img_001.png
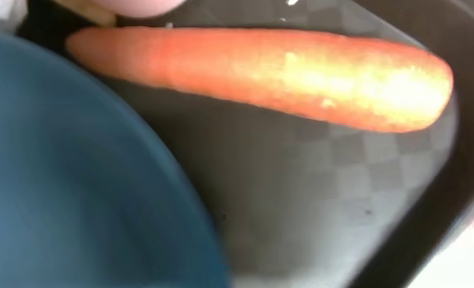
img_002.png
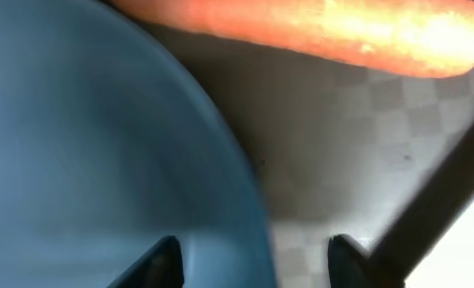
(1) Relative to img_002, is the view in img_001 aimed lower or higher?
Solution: Higher.
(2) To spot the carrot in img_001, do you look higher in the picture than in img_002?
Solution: No.
